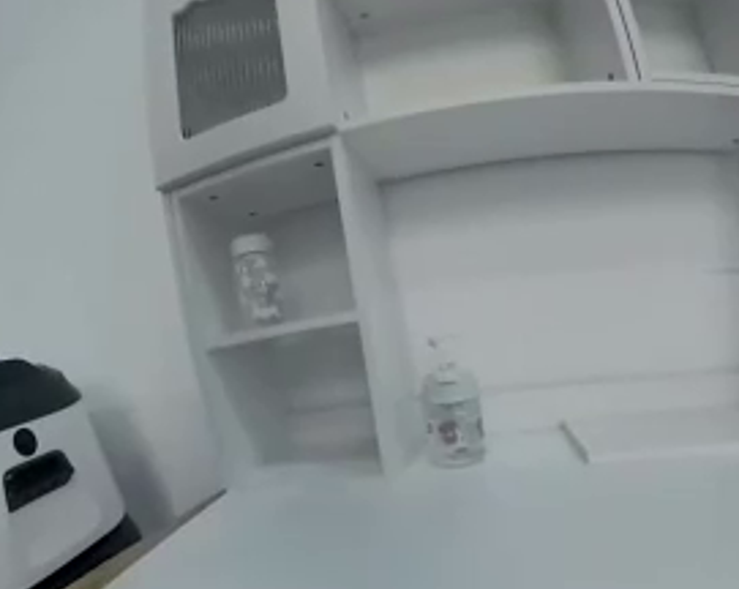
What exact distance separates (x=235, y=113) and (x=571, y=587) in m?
0.69

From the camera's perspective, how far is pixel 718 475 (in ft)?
1.24

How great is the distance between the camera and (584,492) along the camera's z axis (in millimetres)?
412

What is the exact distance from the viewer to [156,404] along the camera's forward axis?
0.92m

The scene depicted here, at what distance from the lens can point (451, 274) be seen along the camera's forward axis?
0.76 meters

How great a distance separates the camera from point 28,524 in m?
0.55

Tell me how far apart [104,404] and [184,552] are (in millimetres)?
739

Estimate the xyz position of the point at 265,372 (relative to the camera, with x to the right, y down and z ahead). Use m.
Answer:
(-0.200, 0.142, 0.776)

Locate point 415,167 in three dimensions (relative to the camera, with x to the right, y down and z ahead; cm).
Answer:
(7.8, -22.2, 74.4)

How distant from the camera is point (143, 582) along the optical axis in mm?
346

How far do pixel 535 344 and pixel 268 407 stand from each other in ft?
1.68

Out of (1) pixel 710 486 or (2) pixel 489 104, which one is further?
(2) pixel 489 104

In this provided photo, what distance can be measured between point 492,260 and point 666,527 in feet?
1.72

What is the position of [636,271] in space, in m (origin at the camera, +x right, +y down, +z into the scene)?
(0.467, -0.067, 0.676)

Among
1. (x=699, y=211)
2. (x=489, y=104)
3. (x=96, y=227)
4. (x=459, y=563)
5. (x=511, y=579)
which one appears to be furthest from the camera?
(x=96, y=227)

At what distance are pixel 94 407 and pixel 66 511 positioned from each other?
39.8 cm

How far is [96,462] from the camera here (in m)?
0.77

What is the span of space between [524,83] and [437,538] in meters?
0.76

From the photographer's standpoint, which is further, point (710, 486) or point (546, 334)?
point (546, 334)

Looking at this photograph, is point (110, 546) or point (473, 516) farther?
point (110, 546)

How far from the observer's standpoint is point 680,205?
0.66m

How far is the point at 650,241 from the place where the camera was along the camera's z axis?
2.207ft

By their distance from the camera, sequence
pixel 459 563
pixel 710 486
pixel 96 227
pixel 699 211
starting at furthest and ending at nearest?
pixel 96 227 → pixel 699 211 → pixel 710 486 → pixel 459 563
